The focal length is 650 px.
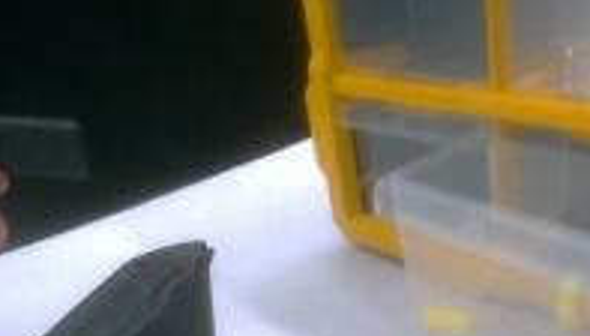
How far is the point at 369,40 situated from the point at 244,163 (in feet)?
1.035

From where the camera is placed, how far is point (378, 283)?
0.397m

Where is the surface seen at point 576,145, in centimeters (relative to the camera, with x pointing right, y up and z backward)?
(12.9, 1.1, -28.6)

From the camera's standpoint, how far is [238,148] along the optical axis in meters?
0.664

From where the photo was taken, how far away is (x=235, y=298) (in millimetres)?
414

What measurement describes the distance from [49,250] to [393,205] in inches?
14.01

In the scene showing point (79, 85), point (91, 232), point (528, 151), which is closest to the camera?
point (528, 151)

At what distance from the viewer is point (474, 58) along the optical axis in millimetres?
321

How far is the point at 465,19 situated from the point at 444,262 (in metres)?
0.126

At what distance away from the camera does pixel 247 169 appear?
0.642 metres

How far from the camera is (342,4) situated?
391 millimetres

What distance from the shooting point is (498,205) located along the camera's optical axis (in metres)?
0.313

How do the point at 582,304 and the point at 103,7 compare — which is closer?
the point at 582,304

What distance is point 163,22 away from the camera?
632 mm

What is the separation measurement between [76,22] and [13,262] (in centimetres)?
21.9

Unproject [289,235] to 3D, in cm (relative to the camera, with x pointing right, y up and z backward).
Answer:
(-0.3, -5.1, -48.7)

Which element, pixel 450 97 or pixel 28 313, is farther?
pixel 28 313
